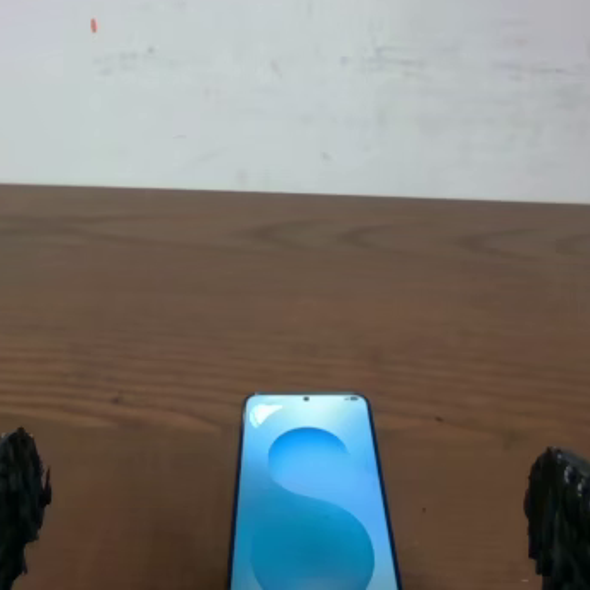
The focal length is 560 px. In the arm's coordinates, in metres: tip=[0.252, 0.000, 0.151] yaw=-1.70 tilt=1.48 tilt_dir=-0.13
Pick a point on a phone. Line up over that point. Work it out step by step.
Phone: at (313, 508)
Going straight down, the gripper lands: below the image
Offset right in the image: about 0.020 m
Offset up in the image: about 0.112 m
Image right, in the arm's axes = (cos(yaw), sin(yaw)) = (cos(-1.70), sin(-1.70)) = (-0.129, -0.992)
Image up, in the arm's axes = (-sin(yaw), cos(yaw)) = (0.992, -0.129)
Move = offset right * image right + offset up * image up = 0.020 * (-0.129, -0.992) + 0.112 * (0.992, -0.129) = (0.109, -0.034) m
Goal = tip + move = (0.252, 0.000) + (0.109, -0.034) = (0.361, -0.034) m
Distance to move = sqrt(0.109^2 + (-0.034)^2) = 0.114 m
Lined up before the move (within 0.02 m)? 0.114 >= 0.02, so no
